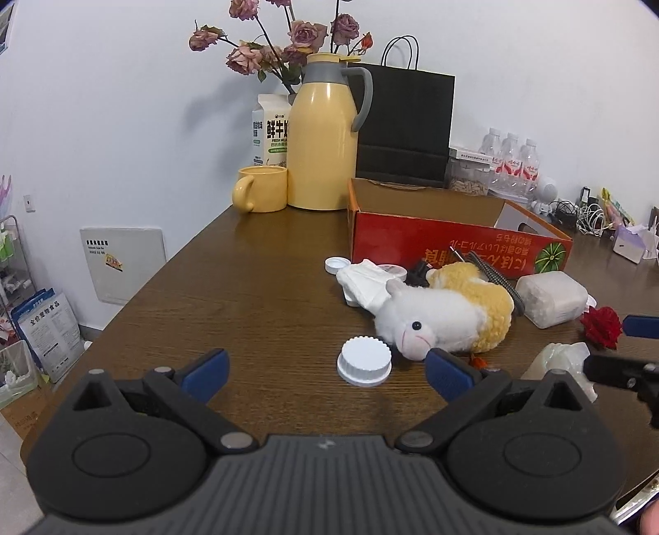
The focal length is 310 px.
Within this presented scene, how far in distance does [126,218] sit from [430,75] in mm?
1018

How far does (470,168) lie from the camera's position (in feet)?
2.069

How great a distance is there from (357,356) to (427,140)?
1.950 ft

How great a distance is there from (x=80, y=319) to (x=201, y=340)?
1428 millimetres

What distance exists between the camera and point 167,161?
31.41 inches

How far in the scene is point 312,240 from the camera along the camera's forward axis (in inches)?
17.74

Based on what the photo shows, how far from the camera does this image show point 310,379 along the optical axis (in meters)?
0.215

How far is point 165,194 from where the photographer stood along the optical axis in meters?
0.844

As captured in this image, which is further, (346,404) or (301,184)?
(301,184)

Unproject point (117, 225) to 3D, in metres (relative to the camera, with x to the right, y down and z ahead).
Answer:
(-0.753, -0.180, 0.902)

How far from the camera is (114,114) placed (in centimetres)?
71.9

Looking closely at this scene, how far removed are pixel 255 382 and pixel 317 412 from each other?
0.052 meters

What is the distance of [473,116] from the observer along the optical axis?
688 millimetres

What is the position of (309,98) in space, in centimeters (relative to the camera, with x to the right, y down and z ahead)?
(-3.4, -32.3, 49.3)

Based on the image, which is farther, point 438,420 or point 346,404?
point 346,404

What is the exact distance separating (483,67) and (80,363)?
3.284 ft

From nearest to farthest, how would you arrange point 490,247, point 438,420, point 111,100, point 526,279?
1. point 438,420
2. point 526,279
3. point 490,247
4. point 111,100

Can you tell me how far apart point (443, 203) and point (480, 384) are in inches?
20.63

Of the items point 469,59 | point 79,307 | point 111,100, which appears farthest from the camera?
point 79,307

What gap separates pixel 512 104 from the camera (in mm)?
652

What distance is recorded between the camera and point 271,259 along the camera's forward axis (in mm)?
387

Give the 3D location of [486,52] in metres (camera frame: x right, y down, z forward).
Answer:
(0.435, -0.613, 0.591)

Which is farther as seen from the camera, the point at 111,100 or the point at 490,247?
the point at 111,100
